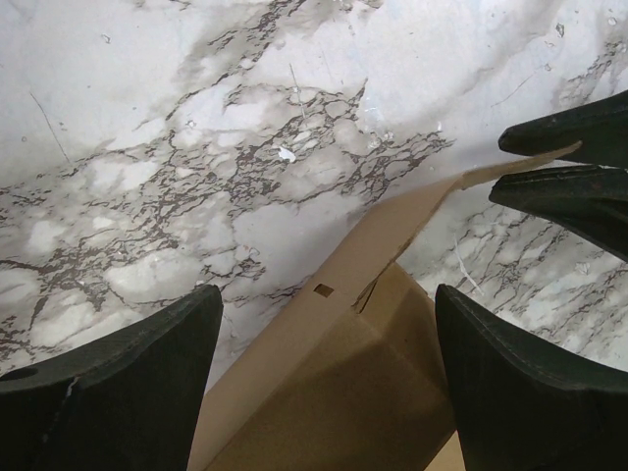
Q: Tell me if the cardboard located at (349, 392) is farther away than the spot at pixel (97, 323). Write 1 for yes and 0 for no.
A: 0
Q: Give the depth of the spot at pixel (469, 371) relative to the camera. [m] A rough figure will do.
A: Approx. 0.11 m.
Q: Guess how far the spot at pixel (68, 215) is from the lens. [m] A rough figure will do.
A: Approx. 0.19 m.
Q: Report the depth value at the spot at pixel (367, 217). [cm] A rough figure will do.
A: Approx. 21 cm.
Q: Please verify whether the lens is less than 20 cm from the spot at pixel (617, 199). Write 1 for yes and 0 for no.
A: 1
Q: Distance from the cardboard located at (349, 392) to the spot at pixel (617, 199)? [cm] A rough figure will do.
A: Approx. 11 cm.
